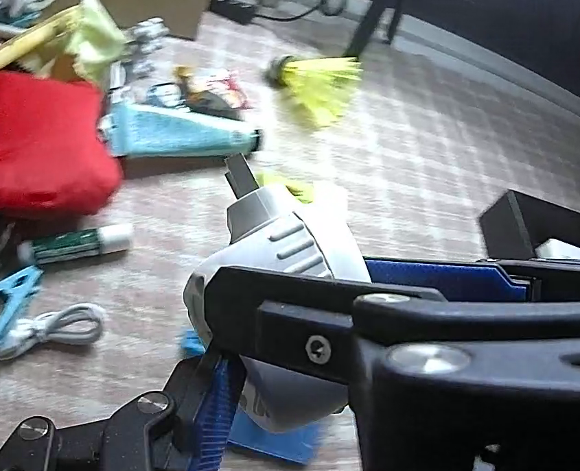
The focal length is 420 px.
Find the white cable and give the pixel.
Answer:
(63,325)

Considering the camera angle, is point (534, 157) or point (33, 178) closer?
point (33, 178)

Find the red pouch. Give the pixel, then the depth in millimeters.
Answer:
(36, 147), 213 millimeters

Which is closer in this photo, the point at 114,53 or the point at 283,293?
the point at 283,293

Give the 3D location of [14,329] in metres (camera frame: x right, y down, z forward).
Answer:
(-0.147, 0.051, 0.188)

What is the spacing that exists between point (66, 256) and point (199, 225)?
0.295ft

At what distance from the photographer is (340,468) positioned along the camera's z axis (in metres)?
0.22

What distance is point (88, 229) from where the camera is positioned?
0.806 feet

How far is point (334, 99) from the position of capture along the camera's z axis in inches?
14.36

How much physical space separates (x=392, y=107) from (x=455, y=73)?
0.17 meters

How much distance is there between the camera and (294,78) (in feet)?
1.19

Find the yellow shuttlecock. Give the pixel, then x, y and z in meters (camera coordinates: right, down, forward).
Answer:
[320, 83], at (0.025, -0.131, 0.350)

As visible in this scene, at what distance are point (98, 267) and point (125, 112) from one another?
0.10 meters

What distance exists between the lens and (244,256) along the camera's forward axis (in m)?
0.11

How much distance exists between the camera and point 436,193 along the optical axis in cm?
37.1

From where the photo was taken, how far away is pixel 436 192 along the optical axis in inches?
14.59

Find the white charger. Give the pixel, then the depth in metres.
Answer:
(283, 236), 0.114 metres

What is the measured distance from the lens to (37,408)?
18.3cm

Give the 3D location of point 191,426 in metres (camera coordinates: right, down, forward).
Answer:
(-0.020, 0.038, 0.076)

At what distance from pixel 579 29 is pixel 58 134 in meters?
0.72

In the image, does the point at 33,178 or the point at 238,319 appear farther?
the point at 33,178
